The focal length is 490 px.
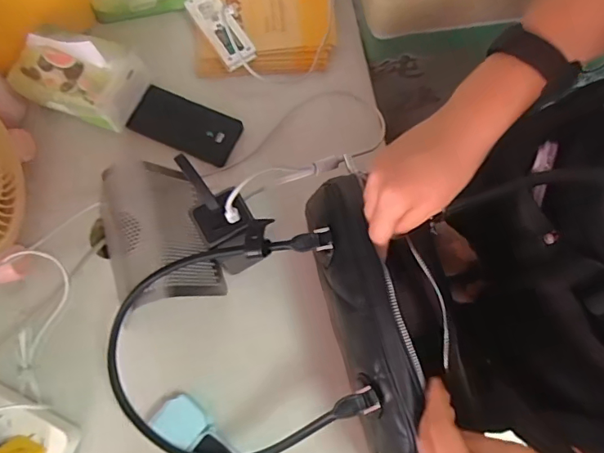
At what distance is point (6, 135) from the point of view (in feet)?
1.965

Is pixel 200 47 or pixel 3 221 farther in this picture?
pixel 200 47

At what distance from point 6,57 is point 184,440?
56.4 cm

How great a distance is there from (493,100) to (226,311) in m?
0.374

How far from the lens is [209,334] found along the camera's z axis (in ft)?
1.908

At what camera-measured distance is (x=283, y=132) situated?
25.34 inches

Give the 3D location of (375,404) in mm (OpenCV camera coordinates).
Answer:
(60, 145, 398)

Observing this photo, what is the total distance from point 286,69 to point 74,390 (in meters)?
0.467

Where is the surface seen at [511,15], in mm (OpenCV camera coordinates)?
(260, -263, 603)

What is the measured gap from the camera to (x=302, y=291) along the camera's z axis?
56.7cm

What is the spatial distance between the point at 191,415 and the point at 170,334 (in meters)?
0.097

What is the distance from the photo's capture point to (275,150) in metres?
0.641

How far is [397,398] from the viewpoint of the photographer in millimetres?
395

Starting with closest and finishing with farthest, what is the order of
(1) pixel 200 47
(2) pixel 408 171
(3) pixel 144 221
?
(2) pixel 408 171
(3) pixel 144 221
(1) pixel 200 47

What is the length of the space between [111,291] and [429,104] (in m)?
0.543

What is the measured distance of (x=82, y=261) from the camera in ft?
1.977

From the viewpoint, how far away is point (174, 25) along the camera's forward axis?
0.711 metres

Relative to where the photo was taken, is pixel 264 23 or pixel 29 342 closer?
pixel 29 342

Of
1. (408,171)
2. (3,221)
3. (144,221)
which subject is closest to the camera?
(408,171)

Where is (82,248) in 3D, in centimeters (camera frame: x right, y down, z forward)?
(-26.7, 2.7, 61.0)

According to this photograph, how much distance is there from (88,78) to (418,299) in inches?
17.85

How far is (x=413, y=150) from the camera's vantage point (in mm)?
385

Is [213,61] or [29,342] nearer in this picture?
[29,342]
